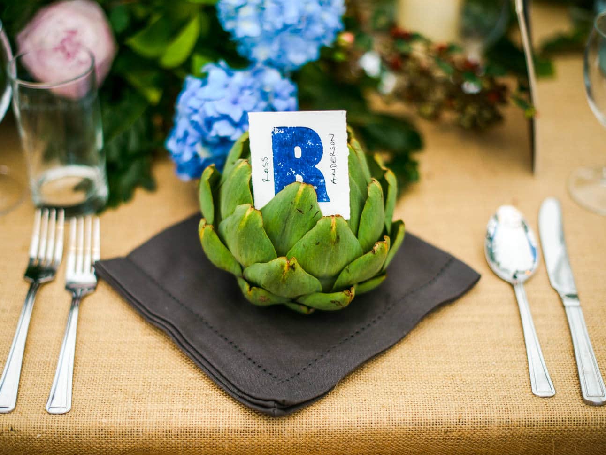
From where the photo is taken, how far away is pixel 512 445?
51 centimetres

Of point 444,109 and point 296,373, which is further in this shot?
point 444,109

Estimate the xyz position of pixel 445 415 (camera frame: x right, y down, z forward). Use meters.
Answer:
(0.12, 0.16, 0.51)

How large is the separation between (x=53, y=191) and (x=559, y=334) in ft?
1.89

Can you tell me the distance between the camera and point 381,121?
801 millimetres

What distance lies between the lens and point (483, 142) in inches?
32.4

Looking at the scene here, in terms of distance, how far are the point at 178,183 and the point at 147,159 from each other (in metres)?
0.05

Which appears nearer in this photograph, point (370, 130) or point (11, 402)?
point (11, 402)

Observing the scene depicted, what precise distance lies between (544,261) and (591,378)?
0.49 ft

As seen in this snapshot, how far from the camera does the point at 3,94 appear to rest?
636 millimetres

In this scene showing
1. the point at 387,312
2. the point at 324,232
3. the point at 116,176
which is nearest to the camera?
the point at 324,232

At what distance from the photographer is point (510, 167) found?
0.78 meters

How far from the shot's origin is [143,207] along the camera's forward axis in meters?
0.71

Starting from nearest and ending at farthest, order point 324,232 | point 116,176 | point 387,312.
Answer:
point 324,232 → point 387,312 → point 116,176

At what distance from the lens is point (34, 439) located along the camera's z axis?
49 centimetres

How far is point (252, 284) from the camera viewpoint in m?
0.53

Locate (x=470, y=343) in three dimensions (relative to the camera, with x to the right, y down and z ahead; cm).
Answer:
(16, 11, 57)

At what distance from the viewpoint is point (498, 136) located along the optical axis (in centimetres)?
83

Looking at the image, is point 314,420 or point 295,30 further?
point 295,30

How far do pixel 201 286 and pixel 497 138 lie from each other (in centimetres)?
48

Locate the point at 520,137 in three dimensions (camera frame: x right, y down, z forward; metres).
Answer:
(0.30, -0.12, 0.83)

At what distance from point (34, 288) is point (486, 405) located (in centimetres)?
45

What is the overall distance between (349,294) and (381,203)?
3.3 inches
